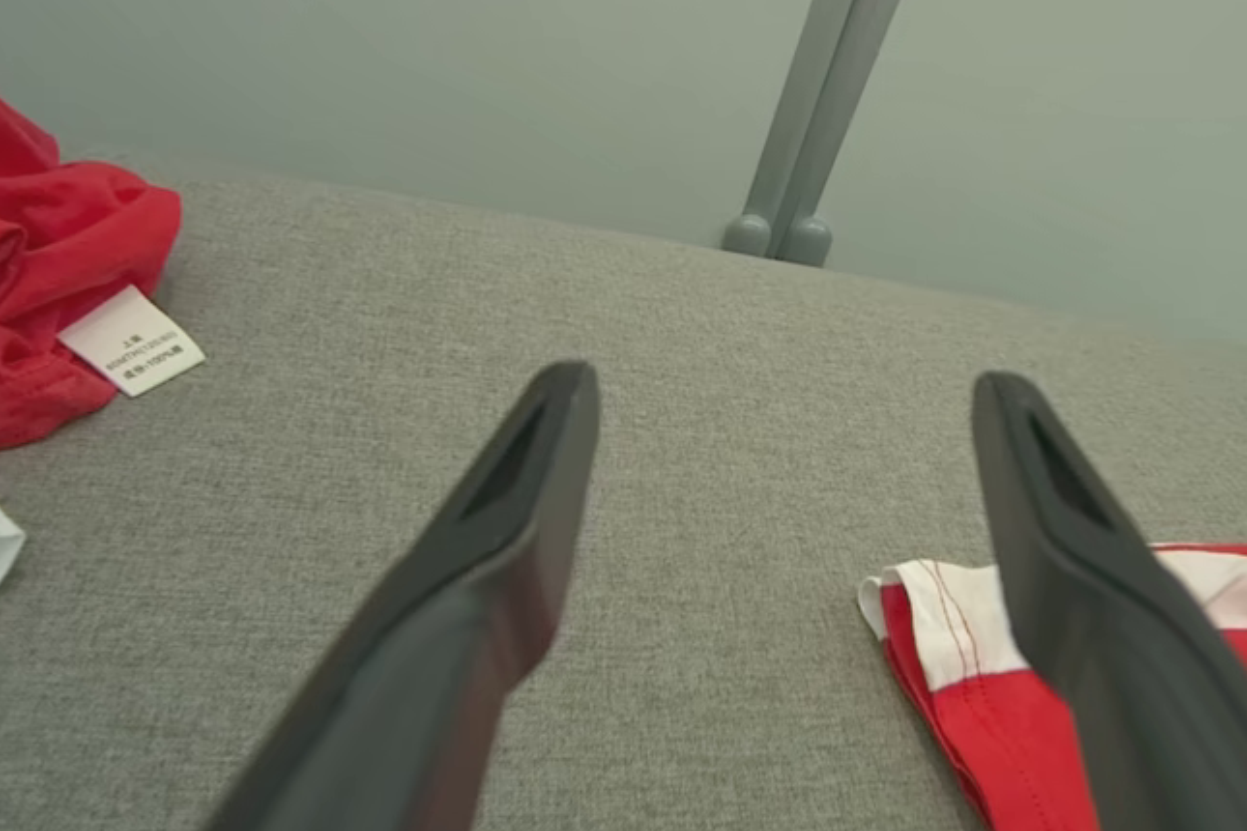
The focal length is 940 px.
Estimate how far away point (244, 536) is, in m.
0.22
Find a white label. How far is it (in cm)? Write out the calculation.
Pixel: (134, 344)
Edges: (95, 309), (166, 380)
Size in pixels = sqrt((166 - 95)^2 + (380 - 309)^2) = 100 px
Real size ≈ 2.8 cm
Depth = focal length * real size / size in pixels = 940 * 2.8 / 100 = 26.3 cm
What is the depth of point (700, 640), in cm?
23.6
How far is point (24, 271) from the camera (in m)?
0.23
